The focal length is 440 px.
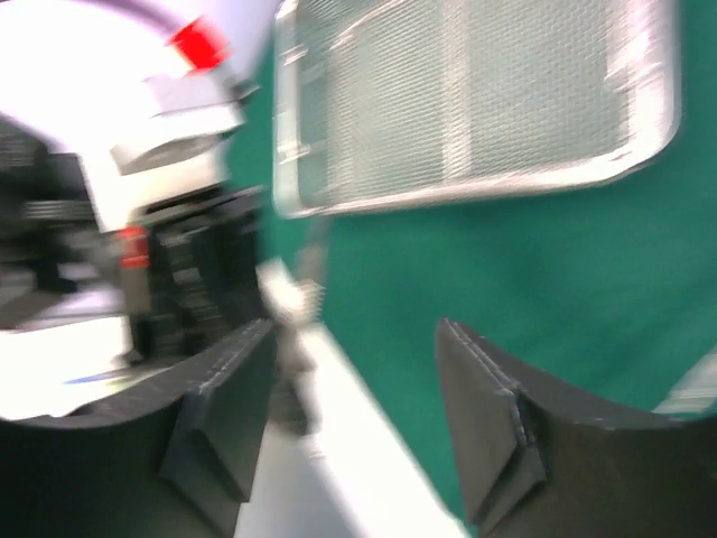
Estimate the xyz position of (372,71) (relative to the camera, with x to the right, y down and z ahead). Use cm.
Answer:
(1.8, -22.0, 49.2)

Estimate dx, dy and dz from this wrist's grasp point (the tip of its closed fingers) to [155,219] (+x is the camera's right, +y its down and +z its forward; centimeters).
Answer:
(-8.1, -3.9, 3.4)

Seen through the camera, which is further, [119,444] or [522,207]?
[522,207]

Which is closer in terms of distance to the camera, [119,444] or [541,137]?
[119,444]

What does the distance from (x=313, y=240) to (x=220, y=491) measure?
47.5 cm

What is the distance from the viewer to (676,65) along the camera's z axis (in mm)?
300

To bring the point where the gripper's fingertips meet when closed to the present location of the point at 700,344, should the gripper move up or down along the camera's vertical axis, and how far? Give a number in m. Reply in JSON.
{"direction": "down", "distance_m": 0.032}

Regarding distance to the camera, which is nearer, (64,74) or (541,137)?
(541,137)

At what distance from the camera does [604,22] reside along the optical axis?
1.083ft

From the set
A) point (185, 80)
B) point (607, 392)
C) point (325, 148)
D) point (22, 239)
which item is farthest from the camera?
point (325, 148)

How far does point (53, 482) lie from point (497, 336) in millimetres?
377

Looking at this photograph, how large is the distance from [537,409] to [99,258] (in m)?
0.212

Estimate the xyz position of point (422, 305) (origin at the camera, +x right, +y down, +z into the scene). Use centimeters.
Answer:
(6.7, 3.8, 44.3)

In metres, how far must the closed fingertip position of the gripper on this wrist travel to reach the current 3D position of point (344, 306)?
0.370

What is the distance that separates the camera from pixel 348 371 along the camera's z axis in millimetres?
512

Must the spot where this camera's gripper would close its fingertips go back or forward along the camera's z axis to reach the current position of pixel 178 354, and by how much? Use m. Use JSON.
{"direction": "forward", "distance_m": 0.064}

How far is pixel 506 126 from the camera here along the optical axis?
1.254 ft

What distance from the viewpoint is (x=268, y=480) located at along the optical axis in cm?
61.4

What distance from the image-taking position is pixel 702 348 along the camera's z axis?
28.9 cm

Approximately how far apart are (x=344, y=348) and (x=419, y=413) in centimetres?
11.9

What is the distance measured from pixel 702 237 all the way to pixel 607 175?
8.5 centimetres

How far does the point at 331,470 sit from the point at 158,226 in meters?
0.440

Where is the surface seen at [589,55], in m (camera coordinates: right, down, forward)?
(0.180, -0.163, 0.336)

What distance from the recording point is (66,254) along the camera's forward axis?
237 mm

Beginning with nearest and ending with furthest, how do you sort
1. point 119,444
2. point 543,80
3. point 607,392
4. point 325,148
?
1. point 119,444
2. point 607,392
3. point 543,80
4. point 325,148

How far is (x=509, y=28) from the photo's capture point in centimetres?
38.2

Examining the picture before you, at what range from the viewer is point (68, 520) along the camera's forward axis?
1.94 inches
